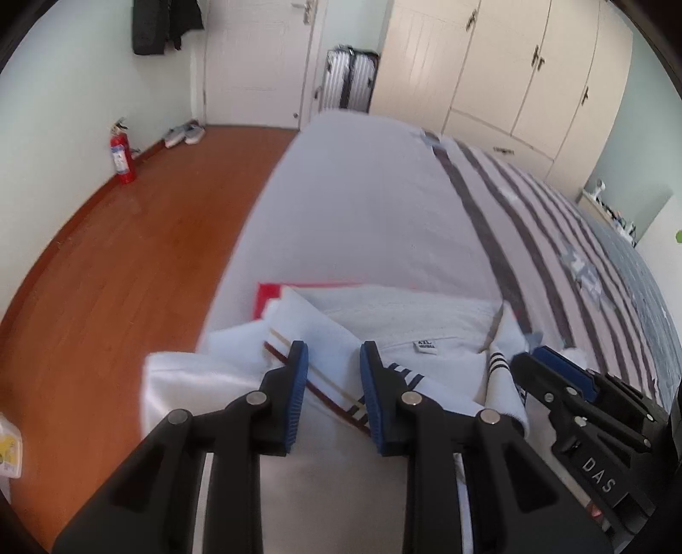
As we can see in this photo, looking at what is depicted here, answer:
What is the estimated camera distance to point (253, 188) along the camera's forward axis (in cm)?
124.8

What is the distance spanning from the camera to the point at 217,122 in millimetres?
1789

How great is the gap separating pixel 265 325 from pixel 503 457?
118mm

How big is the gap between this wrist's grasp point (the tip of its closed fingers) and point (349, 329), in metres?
0.012

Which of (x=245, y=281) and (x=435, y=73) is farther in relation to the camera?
(x=435, y=73)

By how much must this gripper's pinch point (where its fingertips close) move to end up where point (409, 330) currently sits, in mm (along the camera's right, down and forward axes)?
(41, -7, 7)

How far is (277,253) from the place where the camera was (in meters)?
0.249

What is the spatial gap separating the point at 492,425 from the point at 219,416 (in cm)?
8.6

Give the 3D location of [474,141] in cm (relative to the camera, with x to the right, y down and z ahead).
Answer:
(79.8, -79.5, 119.9)

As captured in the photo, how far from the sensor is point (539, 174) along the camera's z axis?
1.232m

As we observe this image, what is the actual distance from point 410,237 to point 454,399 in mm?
226

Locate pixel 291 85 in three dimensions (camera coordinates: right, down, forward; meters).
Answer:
(-0.329, -1.460, 1.557)

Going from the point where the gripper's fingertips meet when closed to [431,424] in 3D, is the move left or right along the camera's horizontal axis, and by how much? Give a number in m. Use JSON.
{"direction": "right", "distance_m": 0.028}

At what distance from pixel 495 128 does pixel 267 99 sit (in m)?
1.643

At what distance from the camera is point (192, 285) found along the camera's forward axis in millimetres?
824

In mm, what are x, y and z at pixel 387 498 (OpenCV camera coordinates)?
(25, 107, 93)

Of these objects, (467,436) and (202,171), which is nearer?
(467,436)

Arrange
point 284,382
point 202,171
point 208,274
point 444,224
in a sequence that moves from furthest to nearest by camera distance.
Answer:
point 202,171 → point 208,274 → point 444,224 → point 284,382

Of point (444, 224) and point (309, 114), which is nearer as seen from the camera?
point (444, 224)

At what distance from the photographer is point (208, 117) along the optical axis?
174.9cm

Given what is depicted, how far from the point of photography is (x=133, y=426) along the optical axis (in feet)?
1.593

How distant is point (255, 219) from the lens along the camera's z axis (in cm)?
27.9

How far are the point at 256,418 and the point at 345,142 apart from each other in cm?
50.4

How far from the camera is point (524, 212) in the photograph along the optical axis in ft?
1.472

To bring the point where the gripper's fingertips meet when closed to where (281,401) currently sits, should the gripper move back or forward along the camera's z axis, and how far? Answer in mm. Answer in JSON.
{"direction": "back", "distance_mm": 51}

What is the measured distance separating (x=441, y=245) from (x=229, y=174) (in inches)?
52.86

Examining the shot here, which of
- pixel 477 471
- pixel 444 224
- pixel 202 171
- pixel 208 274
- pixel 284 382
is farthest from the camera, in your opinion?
pixel 202 171
